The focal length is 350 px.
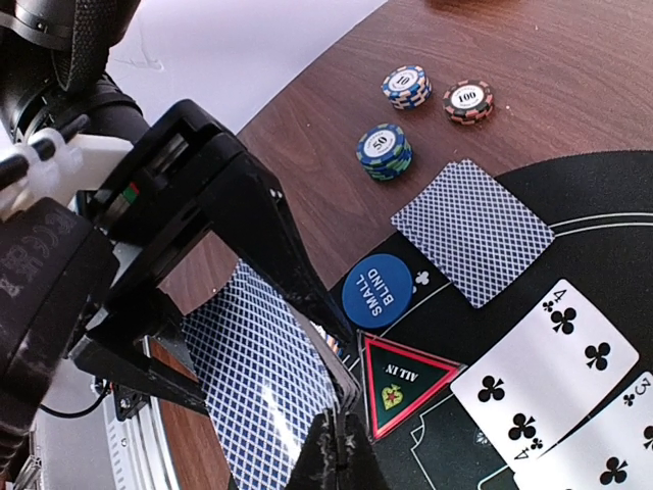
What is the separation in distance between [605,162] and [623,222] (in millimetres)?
42

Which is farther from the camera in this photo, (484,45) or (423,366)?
(484,45)

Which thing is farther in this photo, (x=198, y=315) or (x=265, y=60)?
(x=265, y=60)

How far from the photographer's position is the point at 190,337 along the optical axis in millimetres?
141

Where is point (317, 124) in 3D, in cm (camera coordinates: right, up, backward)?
(-1.4, 12.0, -33.8)

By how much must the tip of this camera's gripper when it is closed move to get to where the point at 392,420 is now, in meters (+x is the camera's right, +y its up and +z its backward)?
(0.032, -0.045, -0.082)

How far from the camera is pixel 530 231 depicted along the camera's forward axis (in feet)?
0.569

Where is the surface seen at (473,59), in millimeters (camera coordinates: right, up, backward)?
(127, 162, -261)

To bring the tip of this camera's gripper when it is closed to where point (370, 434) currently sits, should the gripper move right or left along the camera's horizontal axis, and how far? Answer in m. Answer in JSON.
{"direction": "right", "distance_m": 0.021}

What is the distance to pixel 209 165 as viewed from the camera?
0.095 metres

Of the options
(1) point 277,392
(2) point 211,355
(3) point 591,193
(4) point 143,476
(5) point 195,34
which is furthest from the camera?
(5) point 195,34

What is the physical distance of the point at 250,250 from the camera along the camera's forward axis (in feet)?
0.343

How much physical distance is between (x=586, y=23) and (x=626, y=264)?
22.9 cm

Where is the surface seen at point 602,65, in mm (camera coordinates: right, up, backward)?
(210, 137, -187)

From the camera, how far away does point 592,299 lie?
0.143 meters

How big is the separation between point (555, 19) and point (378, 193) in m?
0.243

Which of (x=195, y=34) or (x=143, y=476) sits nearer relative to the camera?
(x=143, y=476)

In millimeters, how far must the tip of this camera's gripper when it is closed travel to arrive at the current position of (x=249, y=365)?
39

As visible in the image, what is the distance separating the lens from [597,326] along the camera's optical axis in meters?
0.135

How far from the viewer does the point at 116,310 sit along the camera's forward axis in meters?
0.121

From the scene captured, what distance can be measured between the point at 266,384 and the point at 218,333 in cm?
3.6

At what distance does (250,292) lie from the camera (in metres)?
0.128

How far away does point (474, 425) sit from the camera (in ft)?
0.495

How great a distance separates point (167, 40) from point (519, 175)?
435mm

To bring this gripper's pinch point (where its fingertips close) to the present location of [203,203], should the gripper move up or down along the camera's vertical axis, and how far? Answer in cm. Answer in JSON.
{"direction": "up", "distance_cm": 6.6}

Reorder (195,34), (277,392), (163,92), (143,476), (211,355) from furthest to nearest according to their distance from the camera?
(163,92)
(195,34)
(143,476)
(211,355)
(277,392)

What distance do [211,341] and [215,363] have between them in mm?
10
